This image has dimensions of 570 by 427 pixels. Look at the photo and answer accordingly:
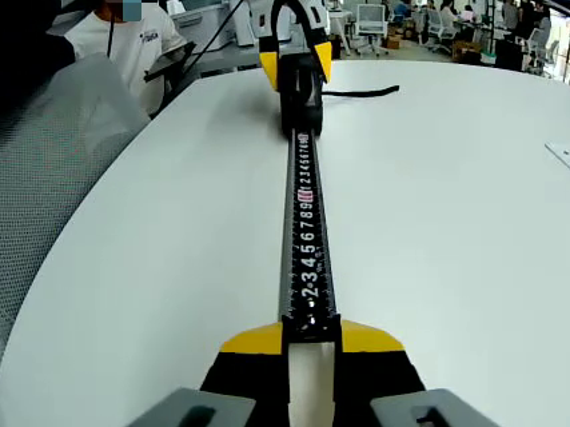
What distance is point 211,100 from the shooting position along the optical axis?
45.7 cm

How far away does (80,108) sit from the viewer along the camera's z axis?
0.311 meters

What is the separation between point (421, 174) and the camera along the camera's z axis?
22.9cm

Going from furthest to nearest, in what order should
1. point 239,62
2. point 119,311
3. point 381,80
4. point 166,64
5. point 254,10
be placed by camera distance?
point 239,62, point 166,64, point 381,80, point 254,10, point 119,311

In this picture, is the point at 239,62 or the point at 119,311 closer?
the point at 119,311

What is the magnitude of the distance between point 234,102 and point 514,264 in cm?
43.4

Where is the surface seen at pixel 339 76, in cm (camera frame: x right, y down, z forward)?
(10.0, -25.8, 48.1)

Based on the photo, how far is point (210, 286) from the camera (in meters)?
0.170

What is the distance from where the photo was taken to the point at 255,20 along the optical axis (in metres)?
0.279

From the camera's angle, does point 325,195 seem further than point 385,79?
No

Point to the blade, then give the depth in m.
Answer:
[306, 236], 0.169 m

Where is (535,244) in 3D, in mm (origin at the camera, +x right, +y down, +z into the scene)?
(184, 29, 147)

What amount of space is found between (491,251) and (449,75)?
1.634 ft

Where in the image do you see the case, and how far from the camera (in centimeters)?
[299,104], 27.2 centimeters

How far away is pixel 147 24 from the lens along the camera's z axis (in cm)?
80.6

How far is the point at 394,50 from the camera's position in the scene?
3.844 metres

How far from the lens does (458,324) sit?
125 mm

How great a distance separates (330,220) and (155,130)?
12.89 inches

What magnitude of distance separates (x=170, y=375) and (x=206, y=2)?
1.561 meters
